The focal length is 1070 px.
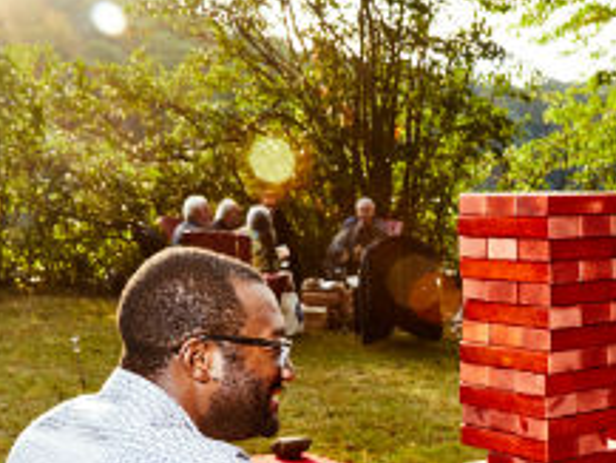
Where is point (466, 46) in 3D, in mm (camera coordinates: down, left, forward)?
(-3166, -2777, 18735)

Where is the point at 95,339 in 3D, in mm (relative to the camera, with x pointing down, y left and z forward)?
(1418, 2691, 14250)

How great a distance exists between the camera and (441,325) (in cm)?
1410

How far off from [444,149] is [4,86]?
7.79 m

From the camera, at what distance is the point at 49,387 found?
11192 millimetres

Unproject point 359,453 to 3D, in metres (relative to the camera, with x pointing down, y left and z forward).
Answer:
(1.76, -0.40, 8.41)

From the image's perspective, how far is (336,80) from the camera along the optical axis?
63.2ft

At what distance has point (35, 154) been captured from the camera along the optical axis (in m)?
20.1

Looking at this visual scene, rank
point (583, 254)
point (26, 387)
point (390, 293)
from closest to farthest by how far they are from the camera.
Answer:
1. point (583, 254)
2. point (26, 387)
3. point (390, 293)

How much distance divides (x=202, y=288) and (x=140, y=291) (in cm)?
14

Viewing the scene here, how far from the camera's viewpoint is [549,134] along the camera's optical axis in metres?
19.9

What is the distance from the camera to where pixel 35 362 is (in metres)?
12.6

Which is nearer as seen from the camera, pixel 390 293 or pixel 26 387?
pixel 26 387

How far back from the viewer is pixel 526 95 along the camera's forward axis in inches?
755

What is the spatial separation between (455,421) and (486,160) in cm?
1066

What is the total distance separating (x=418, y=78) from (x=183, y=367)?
17.1m

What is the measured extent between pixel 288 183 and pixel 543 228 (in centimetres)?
1765

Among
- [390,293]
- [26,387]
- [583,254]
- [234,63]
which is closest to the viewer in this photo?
[583,254]

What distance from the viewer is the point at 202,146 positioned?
20709mm

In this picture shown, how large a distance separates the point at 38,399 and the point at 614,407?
910 cm

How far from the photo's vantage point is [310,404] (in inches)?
400

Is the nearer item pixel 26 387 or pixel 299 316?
pixel 26 387

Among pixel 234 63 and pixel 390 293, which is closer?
pixel 390 293
